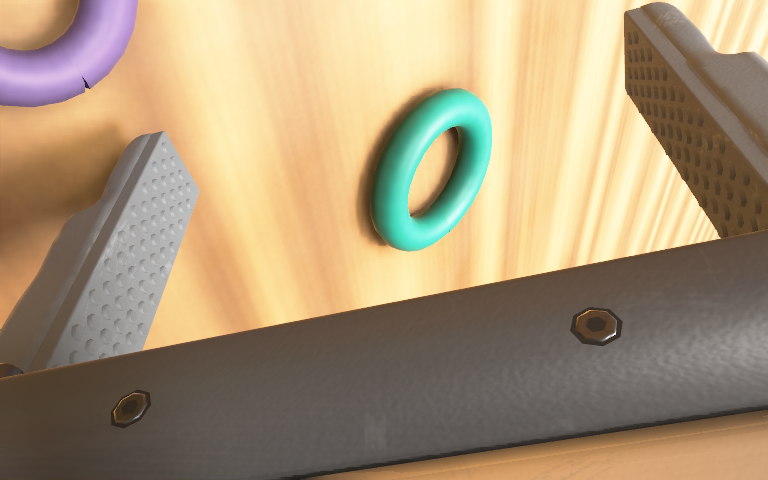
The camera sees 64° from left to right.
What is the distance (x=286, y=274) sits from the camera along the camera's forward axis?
0.235 metres

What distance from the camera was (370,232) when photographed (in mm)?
265

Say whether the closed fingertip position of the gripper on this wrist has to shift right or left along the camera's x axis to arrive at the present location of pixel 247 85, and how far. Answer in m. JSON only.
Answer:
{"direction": "left", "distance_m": 0.042}

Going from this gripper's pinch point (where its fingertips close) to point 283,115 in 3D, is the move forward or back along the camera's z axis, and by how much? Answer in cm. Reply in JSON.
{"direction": "forward", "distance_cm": 4.7}

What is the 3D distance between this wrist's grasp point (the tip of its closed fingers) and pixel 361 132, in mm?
82

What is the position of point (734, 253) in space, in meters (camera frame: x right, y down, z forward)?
(0.035, 0.001, 0.061)

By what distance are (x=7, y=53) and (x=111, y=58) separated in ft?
0.065

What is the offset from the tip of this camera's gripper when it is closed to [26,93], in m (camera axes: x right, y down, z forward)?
(-0.075, 0.002, -0.024)

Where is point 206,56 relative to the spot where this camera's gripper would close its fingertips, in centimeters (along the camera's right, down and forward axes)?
(-5.0, -1.8, 1.6)

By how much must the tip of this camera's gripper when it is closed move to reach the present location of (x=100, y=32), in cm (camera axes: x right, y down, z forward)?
(-6.2, -1.3, -1.8)

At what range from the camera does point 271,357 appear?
6.8cm

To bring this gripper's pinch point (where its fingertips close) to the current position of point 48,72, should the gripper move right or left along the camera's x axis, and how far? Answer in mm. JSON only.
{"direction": "left", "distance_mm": 71}

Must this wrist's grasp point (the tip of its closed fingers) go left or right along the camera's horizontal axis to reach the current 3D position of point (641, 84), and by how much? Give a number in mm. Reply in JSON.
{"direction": "right", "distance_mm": 54}

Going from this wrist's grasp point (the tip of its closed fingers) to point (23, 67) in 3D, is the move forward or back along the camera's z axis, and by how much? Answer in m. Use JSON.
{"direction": "back", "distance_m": 0.026}

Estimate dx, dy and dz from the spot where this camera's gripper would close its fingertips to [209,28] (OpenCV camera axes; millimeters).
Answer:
(-48, -24, 13)

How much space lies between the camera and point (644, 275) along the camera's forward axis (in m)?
0.062

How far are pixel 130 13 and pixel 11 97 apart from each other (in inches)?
1.20

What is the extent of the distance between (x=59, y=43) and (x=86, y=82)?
0.012 meters

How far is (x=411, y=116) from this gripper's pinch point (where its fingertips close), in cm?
9.1

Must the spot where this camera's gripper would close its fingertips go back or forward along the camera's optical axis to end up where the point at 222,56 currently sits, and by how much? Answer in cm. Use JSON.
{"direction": "forward", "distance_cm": 2.0}
